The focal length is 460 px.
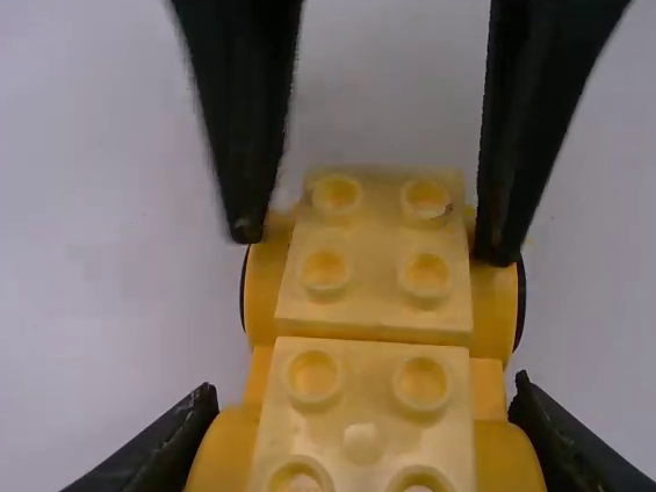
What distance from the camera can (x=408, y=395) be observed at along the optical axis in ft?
0.231

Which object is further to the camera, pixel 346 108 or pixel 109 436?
pixel 346 108

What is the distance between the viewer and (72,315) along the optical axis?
0.424ft

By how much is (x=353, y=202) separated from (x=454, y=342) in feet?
0.110

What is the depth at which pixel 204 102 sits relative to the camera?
7.4 cm

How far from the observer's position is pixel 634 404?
100 mm

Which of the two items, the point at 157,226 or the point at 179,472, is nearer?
the point at 179,472

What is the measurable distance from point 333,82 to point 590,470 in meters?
0.160

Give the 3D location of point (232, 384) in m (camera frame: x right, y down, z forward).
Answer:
(-0.023, 0.034, 0.113)

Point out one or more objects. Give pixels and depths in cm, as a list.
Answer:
- studded yellow car (373,269): 8.3 cm

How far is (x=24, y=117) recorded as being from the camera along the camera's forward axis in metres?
0.186

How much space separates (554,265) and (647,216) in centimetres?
3.6

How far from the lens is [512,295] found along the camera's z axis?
0.290 ft

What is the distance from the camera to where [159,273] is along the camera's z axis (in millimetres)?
135

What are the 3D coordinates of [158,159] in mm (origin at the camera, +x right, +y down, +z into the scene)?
(-60, -31, 164)

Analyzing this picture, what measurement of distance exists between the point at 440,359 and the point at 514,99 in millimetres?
43

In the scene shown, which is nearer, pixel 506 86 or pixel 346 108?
pixel 506 86

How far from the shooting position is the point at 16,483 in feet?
0.343
